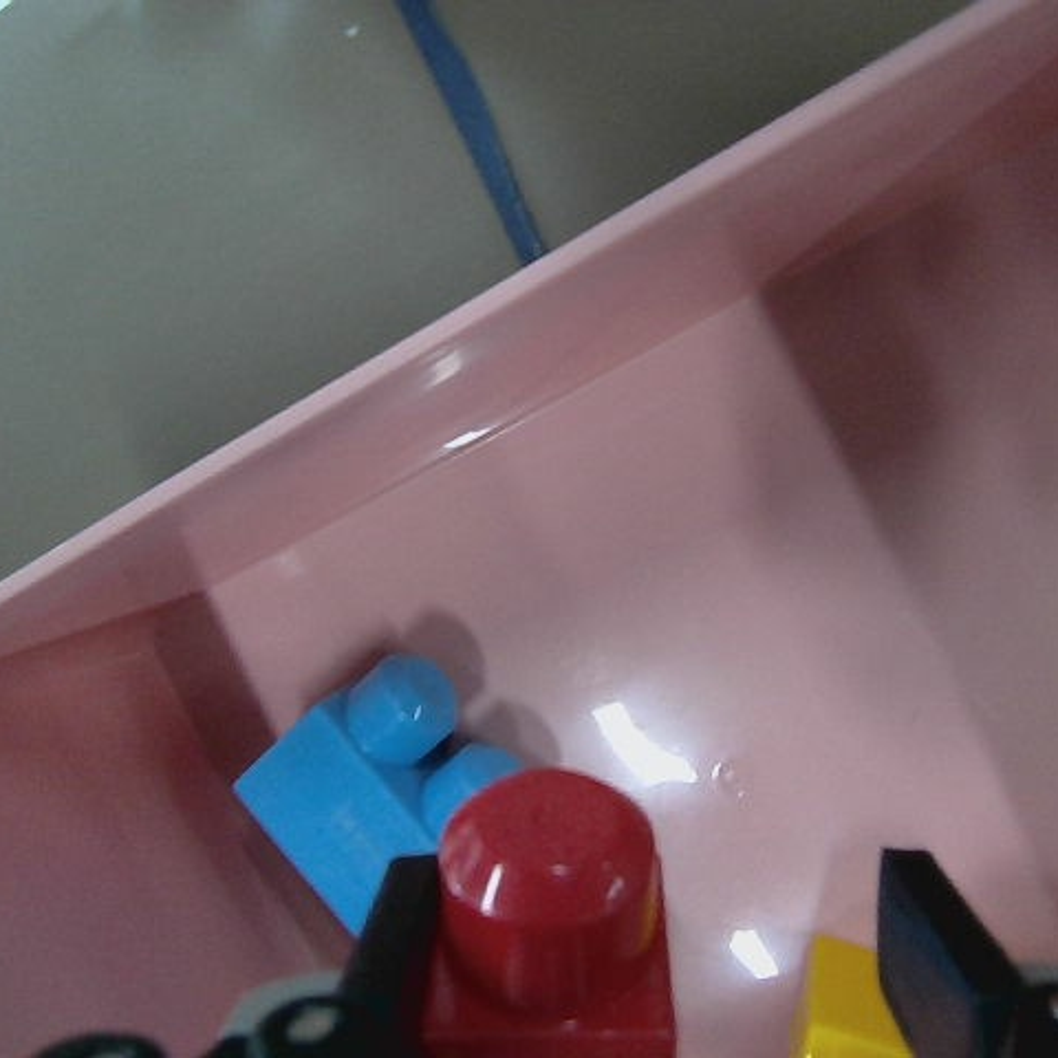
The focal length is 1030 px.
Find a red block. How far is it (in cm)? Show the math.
Pixel: (549, 964)
Endpoints: (441, 913), (662, 913)
Size in pixels = 662 - 441 = 221 px
Physical size ≈ 2.9 cm
Depth = focal length · physical size / size in pixels = 1030 · 2.9 / 221 = 13.5 cm
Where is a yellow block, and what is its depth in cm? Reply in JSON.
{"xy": [849, 1023], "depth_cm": 25.6}
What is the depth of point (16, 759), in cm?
26.5
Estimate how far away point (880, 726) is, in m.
0.27
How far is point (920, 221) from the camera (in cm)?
24.5
